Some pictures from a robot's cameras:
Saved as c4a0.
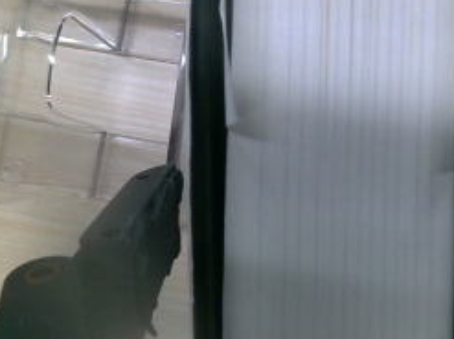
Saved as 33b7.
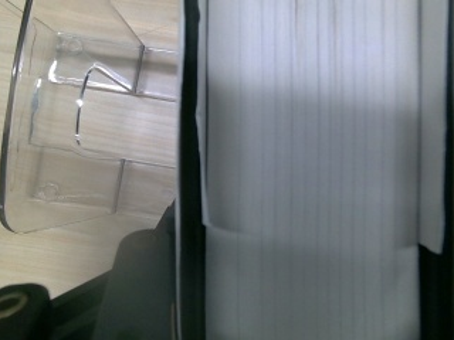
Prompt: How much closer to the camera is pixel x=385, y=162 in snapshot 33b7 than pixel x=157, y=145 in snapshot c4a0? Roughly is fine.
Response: 217 millimeters.

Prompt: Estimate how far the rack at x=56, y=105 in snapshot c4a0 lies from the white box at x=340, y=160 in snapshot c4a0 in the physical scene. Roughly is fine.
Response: Approximately 266 millimeters.

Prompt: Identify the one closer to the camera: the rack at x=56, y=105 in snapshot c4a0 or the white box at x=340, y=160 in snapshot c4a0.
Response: The white box.

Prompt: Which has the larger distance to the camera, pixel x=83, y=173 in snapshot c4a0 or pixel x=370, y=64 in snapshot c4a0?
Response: Pixel x=83, y=173 in snapshot c4a0.

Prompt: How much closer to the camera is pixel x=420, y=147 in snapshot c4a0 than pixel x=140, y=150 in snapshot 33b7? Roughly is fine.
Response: 206 millimeters.

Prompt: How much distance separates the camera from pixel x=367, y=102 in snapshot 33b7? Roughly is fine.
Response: Approximately 61 millimeters.

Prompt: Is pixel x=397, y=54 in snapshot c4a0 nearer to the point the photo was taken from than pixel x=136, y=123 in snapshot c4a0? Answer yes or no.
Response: Yes.

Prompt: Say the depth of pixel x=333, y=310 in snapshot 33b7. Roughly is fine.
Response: Approximately 62 millimeters.

